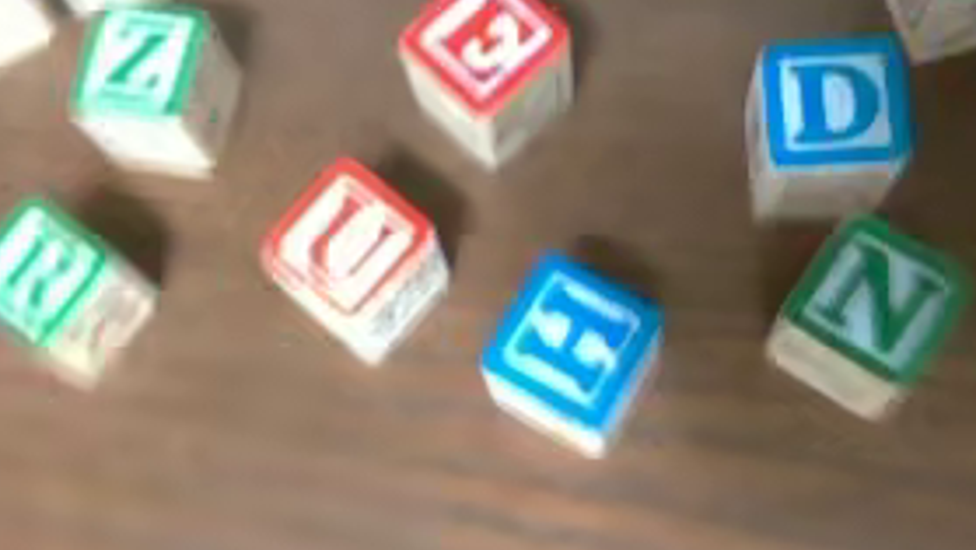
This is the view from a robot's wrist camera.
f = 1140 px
**Question:** Which appears later when sweeping across the photo from right to left, the red-bordered cube near column 351, row 253 or the blue cube near column 568, row 359?
a: the blue cube
b: the red-bordered cube
**Answer:** b: the red-bordered cube

**Question:** To swap the blue cube near column 568, row 359 and the red-bordered cube near column 351, row 253, which way should someone at the camera slide the blue cube near column 568, row 359, right or left?
a: left
b: right
**Answer:** a: left

